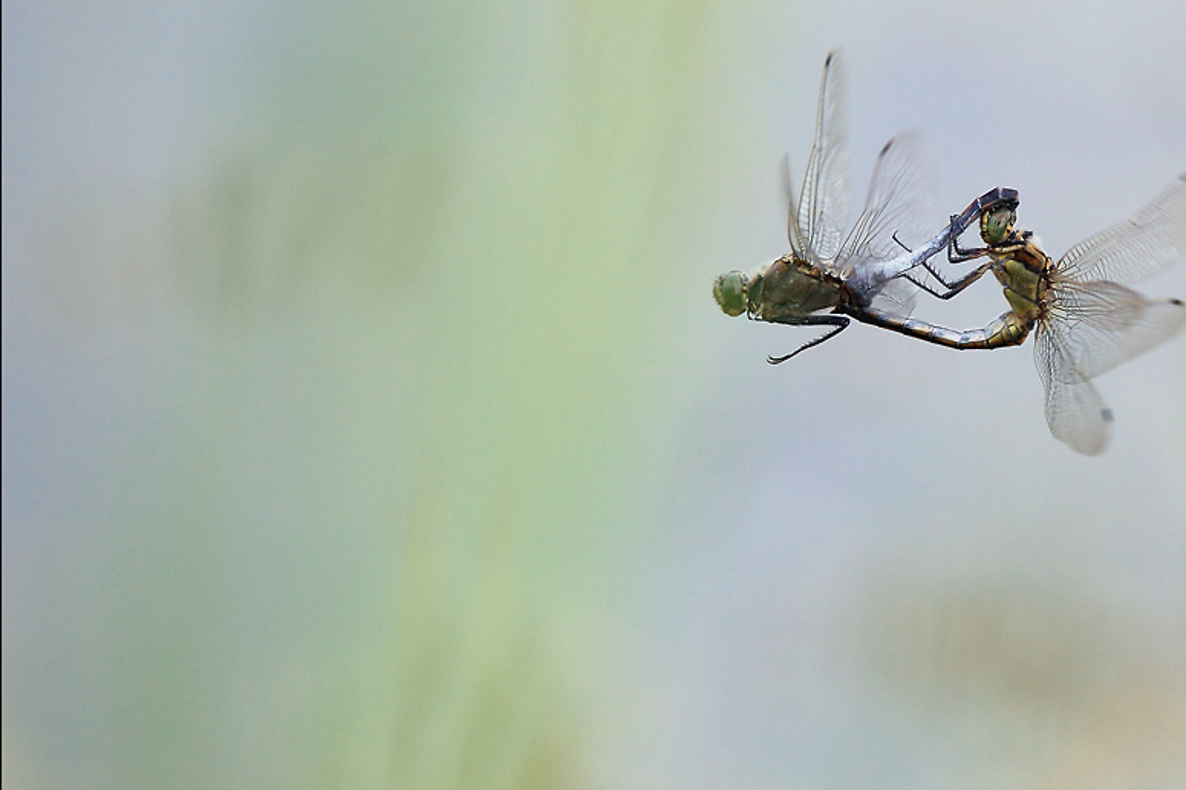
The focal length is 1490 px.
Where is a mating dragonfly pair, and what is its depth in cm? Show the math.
Location: (1009, 253)
Endpoints: (723, 276), (1183, 310)
Size in the image = √((1183 - 723)² + (310 - 276)²) = 461 px
True size ≈ 7.0 cm
Depth = focal length × true size / size in the image = 1490 × 7.0 / 461 = 22.6 cm
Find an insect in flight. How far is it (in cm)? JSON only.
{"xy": [1079, 299], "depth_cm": 22.8}
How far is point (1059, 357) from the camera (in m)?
0.229
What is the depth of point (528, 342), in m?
0.299
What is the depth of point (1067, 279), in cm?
22.9
